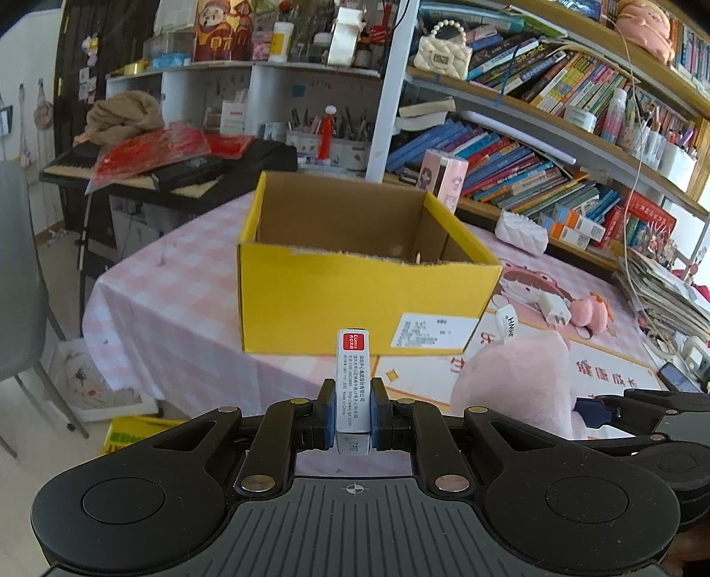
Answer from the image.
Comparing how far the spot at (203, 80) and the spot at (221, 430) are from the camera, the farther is the spot at (203, 80).
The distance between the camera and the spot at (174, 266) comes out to 388 millimetres.
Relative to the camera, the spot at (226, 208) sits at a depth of 556 millimetres.
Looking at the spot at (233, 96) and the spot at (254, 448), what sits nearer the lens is the spot at (254, 448).
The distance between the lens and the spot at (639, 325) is 521 millimetres.
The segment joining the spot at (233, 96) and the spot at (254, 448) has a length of 1293 millimetres.
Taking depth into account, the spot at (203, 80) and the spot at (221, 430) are 1351 millimetres apart.
